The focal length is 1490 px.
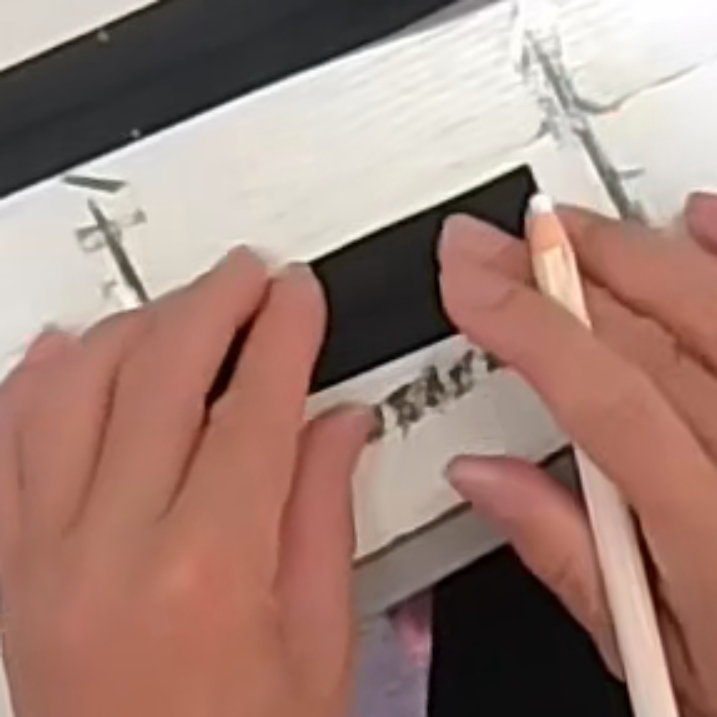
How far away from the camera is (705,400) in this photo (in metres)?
0.33

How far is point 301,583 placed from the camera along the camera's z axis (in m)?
0.32

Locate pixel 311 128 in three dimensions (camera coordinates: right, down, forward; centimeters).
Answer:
(-1.2, -5.7, 36.7)

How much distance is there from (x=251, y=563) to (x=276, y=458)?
0.03m

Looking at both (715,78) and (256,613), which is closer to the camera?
(256,613)

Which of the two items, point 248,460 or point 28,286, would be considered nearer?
point 248,460

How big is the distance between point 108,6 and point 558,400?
0.15 metres

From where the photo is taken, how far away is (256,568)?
0.30 metres

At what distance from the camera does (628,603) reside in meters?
0.33

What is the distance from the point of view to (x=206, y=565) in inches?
11.54

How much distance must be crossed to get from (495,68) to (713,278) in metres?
0.08

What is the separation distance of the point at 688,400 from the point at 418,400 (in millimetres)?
64

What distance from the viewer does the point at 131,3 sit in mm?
366

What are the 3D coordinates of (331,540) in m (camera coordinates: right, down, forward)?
(-0.006, 0.040, 0.332)

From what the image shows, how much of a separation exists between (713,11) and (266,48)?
0.358 feet

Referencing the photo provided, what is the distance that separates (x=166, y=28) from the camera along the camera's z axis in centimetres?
36.7

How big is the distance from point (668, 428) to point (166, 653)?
0.372 feet

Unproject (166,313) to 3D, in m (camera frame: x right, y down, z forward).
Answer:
(-0.044, -0.010, 0.337)

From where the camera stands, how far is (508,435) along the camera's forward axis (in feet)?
1.16

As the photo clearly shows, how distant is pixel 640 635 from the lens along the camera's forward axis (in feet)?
1.08

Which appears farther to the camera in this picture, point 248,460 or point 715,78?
point 715,78
